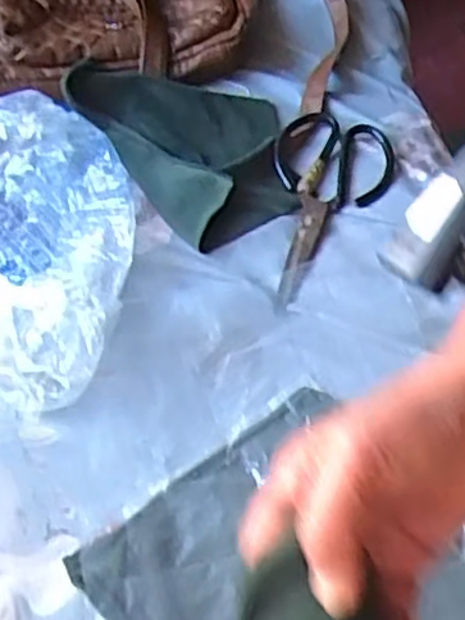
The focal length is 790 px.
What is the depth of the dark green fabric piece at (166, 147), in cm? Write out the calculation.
Endpoints: (82, 63), (230, 242)
Actual size ≈ 21.8 cm
Size in pixels = sqrt((230 - 82)^2 + (242 - 63)^2) = 232 px
Distance from the camera = focal length * actual size / size in pixels = 790 * 21.8 / 232 = 74.2 cm
